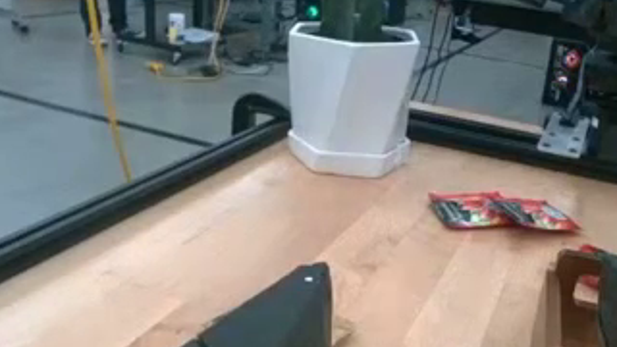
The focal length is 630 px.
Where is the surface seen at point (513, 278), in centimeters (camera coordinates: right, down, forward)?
(15.8, 8.0, 46.1)

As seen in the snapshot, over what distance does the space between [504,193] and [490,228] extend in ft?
0.282

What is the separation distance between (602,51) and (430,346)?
16.92 inches

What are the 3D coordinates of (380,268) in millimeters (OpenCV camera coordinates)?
(56, 72, 472)

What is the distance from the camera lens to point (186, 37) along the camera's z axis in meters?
4.569

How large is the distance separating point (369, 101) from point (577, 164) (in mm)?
262

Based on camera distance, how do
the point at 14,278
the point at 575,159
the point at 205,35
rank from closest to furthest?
the point at 14,278 < the point at 575,159 < the point at 205,35

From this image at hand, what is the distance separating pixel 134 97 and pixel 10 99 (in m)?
0.613

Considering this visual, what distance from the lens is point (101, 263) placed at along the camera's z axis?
0.463 meters

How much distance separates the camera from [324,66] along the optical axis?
1.965ft

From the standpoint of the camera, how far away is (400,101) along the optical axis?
62.1 centimetres

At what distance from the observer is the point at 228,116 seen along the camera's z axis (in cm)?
349.3

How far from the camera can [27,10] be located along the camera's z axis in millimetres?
5546

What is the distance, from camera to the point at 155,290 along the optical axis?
1.424 ft

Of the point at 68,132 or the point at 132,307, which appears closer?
the point at 132,307

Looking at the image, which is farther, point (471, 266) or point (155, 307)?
point (471, 266)

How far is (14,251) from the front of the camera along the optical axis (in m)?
0.444

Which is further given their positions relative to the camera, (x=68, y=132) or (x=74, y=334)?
(x=68, y=132)

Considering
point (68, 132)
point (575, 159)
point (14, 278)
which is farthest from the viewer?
point (68, 132)

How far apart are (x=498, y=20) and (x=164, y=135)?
7.271ft

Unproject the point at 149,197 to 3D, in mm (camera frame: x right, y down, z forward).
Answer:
(-131, 20, 552)

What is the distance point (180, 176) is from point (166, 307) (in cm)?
19.3

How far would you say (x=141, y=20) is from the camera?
4.892 meters
